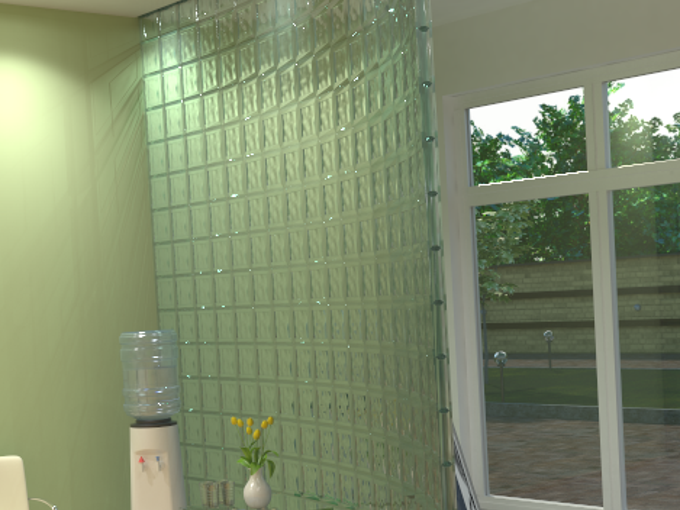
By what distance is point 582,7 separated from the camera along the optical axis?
850 centimetres

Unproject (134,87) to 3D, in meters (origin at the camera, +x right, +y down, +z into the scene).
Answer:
(-1.23, -0.99, 7.68)

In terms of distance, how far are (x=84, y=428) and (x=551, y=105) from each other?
3.84 meters

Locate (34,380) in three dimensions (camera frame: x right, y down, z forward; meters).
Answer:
(-1.71, 0.70, 7.09)

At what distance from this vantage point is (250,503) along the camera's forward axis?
6.23m

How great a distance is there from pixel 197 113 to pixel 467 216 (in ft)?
9.01

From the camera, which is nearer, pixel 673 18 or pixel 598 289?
pixel 673 18

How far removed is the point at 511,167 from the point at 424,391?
14.0 ft

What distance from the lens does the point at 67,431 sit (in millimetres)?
7215

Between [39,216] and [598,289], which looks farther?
[598,289]

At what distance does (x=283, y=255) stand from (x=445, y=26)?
3.32 m

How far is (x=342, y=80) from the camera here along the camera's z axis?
6002 millimetres

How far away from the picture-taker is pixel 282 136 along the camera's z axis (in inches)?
260

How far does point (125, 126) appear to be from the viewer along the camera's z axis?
7620 mm

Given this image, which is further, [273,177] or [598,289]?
[598,289]

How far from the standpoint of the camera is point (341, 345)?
614 centimetres

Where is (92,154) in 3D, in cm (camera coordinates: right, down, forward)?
(-144, -58, 745)

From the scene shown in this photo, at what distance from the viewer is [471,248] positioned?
9.37 meters

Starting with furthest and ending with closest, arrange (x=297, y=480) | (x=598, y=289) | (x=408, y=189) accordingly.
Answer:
(x=598, y=289), (x=297, y=480), (x=408, y=189)

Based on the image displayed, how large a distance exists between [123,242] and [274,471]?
172cm

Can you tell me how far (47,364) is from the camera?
715 centimetres

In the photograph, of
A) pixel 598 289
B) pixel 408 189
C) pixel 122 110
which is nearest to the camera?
pixel 408 189

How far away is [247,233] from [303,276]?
0.60 metres
